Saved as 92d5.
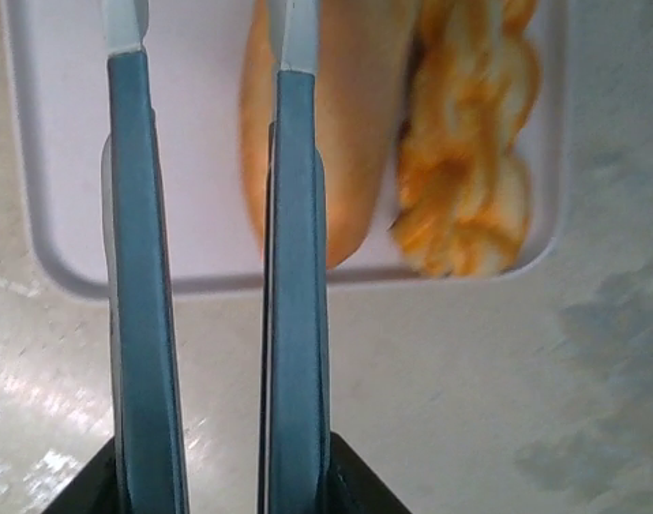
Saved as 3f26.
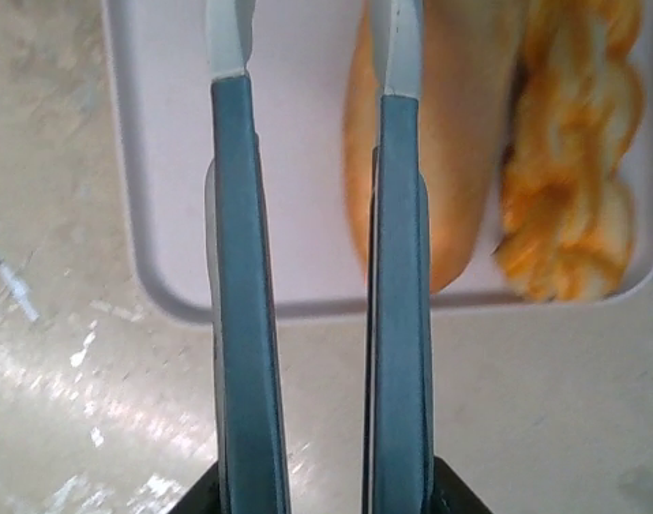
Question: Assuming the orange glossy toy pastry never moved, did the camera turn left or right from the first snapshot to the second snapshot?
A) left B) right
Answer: A

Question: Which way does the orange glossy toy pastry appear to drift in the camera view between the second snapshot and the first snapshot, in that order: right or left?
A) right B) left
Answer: B

